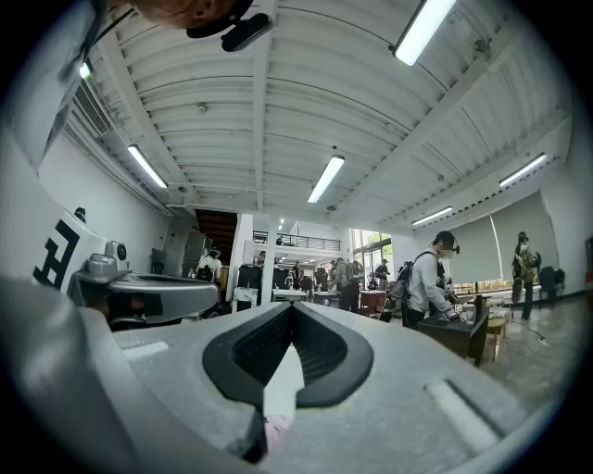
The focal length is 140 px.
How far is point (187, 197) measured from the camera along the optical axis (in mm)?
3088

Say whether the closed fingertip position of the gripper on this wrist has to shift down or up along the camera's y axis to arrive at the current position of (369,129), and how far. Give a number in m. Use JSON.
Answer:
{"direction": "up", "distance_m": 1.375}

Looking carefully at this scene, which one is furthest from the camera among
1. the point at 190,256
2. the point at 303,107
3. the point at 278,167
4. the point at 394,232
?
the point at 394,232

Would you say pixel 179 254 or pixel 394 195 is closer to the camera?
pixel 394 195

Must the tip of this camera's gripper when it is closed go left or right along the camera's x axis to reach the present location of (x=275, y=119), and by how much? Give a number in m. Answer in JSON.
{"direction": "left", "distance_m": 0.205}

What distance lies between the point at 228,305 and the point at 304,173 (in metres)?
3.236

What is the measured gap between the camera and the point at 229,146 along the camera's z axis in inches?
71.35

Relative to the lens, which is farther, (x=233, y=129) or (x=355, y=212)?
(x=355, y=212)

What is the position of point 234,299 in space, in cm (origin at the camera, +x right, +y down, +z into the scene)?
(-111.1, 124.9, 242.2)

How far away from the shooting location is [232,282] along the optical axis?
3.169 metres

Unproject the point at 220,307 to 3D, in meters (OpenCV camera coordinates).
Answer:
(-1.603, 1.621, 2.669)

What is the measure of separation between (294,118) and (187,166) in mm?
2135

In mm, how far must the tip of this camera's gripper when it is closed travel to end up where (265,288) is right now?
3201

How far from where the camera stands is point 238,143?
175.9cm

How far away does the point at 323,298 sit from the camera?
302.8 centimetres

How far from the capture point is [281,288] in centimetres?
323.0

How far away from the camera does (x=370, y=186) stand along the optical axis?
2206 millimetres

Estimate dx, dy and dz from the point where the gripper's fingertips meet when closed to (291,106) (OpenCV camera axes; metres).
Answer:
(-0.012, -1.484, 1.134)

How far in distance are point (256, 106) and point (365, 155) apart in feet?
5.378

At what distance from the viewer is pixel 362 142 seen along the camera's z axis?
159.7cm

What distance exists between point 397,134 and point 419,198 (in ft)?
6.735

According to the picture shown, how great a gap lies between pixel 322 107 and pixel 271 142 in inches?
32.52

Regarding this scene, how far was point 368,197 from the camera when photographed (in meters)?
2.883

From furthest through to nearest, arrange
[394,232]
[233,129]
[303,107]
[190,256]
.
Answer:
[394,232]
[190,256]
[233,129]
[303,107]

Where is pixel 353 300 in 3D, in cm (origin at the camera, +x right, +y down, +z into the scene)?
(123.2, 135.7, 257.9)

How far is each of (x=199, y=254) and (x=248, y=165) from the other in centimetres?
249.6

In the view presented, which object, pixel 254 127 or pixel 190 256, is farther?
pixel 190 256
